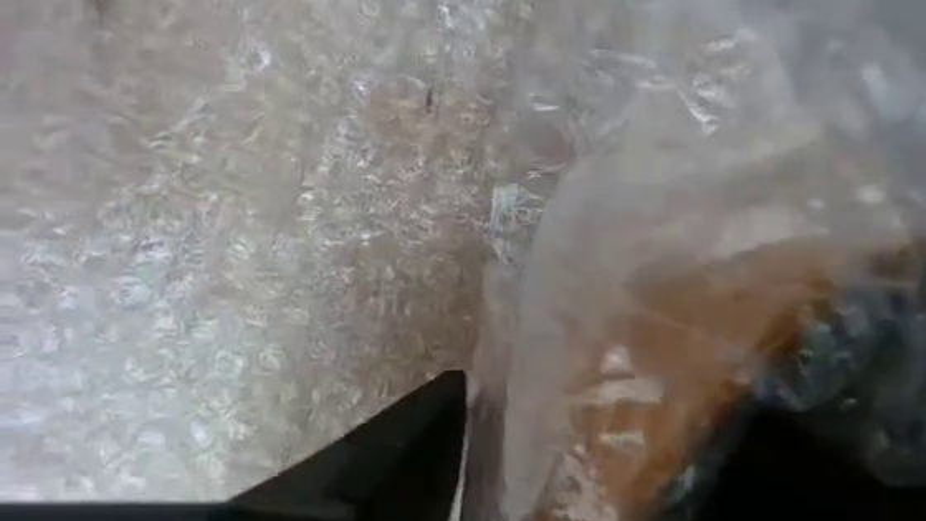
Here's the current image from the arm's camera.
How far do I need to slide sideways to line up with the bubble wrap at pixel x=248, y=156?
Left: 8 centimetres
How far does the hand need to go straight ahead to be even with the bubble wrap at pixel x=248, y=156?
3 centimetres
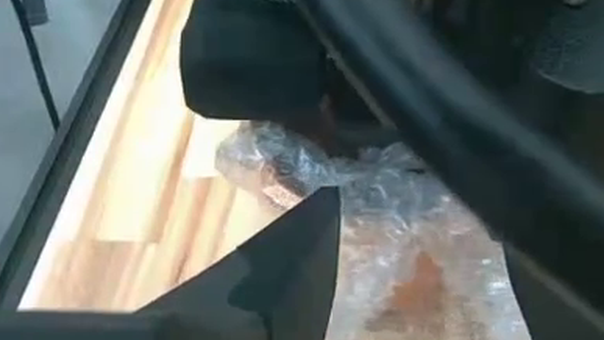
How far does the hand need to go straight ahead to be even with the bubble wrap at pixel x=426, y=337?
8 centimetres
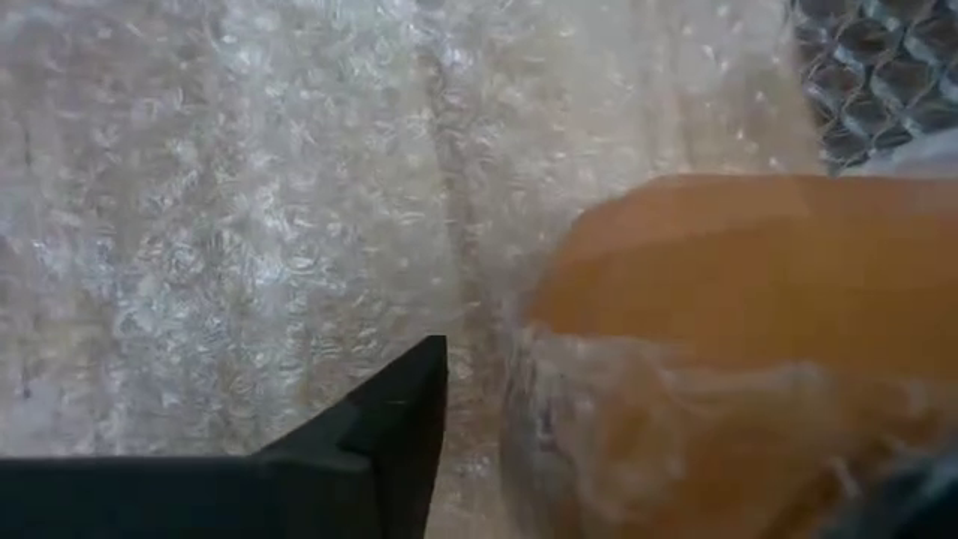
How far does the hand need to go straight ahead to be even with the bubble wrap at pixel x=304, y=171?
3 centimetres
